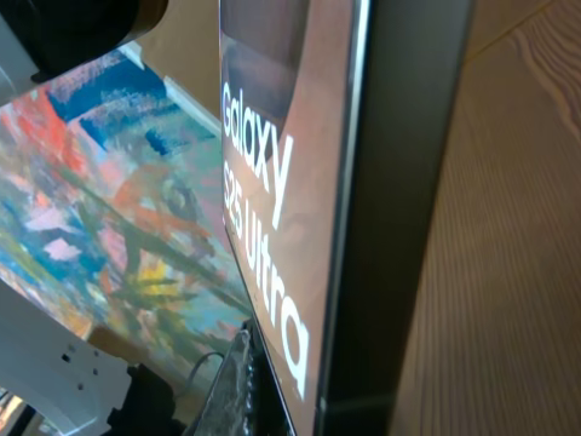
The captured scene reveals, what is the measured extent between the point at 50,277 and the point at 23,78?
140.4cm

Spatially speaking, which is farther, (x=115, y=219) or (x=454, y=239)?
(x=115, y=219)

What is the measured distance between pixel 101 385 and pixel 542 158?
0.452 metres

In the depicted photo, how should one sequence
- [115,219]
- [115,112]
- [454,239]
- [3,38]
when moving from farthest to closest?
[115,219]
[115,112]
[454,239]
[3,38]

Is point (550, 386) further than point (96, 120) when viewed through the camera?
No

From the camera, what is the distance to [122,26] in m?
0.166

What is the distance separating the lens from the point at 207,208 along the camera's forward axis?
37.44 inches

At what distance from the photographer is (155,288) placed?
1.237 m

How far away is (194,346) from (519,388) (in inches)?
52.64

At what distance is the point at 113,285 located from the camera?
4.185ft

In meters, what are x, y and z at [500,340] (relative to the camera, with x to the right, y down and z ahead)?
(0.157, 0.092, 0.307)

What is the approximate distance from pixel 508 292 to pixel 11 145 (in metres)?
1.093

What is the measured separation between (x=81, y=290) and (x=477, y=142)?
133.4cm

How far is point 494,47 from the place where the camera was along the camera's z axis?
0.577 m

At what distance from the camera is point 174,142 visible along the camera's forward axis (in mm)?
833

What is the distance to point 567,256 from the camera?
1.022 feet

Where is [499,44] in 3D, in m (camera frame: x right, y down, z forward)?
(0.294, -0.246, 0.575)

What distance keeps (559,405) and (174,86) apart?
723 millimetres

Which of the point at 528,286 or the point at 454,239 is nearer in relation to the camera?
the point at 528,286

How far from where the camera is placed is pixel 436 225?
0.436 meters

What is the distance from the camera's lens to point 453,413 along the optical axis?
0.298 m

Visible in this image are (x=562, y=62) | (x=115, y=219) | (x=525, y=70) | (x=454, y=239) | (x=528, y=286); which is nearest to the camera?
(x=528, y=286)

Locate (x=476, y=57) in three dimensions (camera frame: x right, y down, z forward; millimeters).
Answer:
(272, -236, 597)
